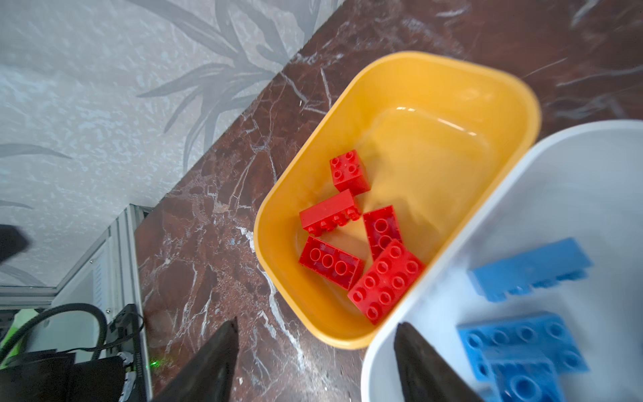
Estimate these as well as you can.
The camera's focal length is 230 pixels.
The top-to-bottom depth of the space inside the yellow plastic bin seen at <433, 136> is 6.3 cm.
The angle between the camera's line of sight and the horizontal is 59 deg.
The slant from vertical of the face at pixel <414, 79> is 7 deg.
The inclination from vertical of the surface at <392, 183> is 89 deg.
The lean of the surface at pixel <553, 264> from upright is 86 deg.
